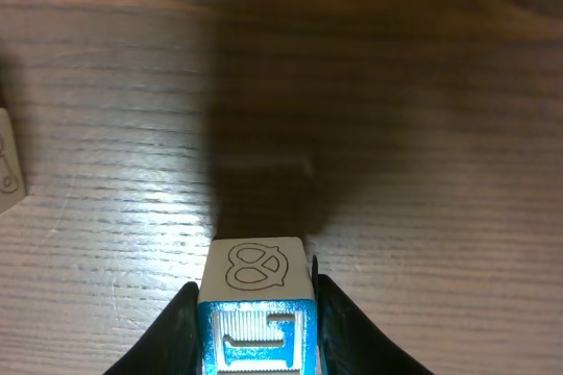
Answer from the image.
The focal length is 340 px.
Query: To aim at the block located at (x=258, y=306), where should the TCP go, across and up or down?
Result: 2 mm right, then 11 mm up
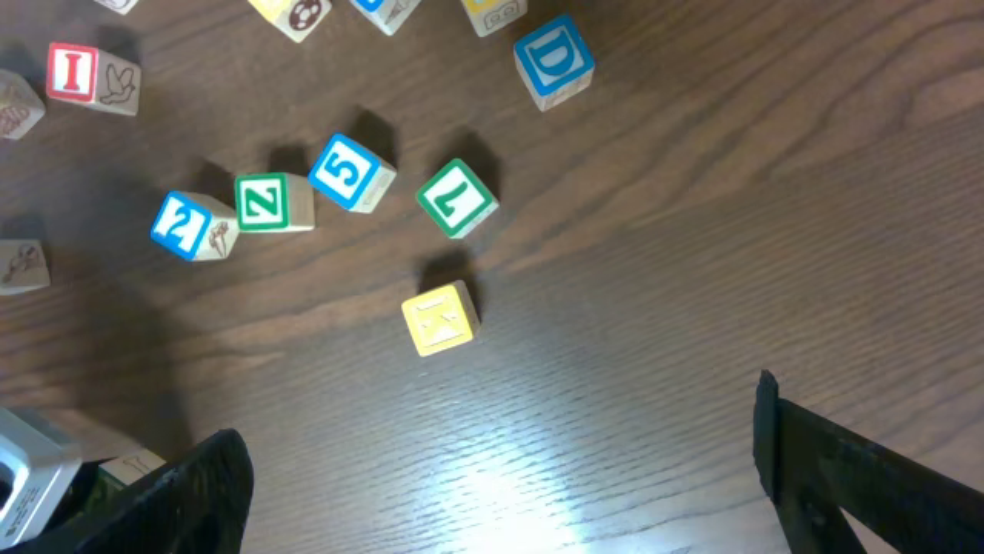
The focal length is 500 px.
Query: To aim at the green-lettered block located at (x=455, y=199), where should the TCP go, across and up or down?
Result: 17 mm left, then 1 mm up
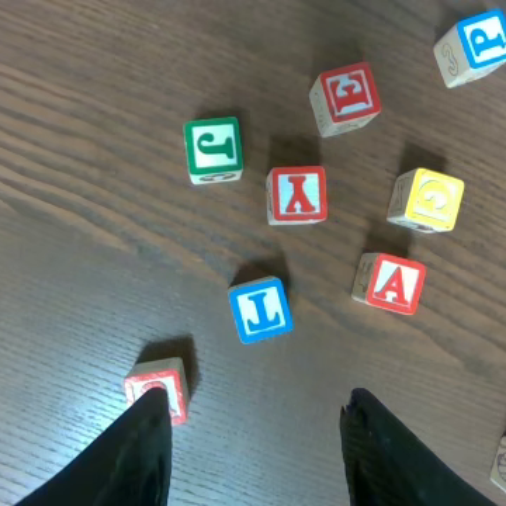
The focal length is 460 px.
Query: To aim at the green-lettered block located at (x=211, y=134), where should the TCP go, across and up or down?
Result: 23 mm left, then 21 mm up
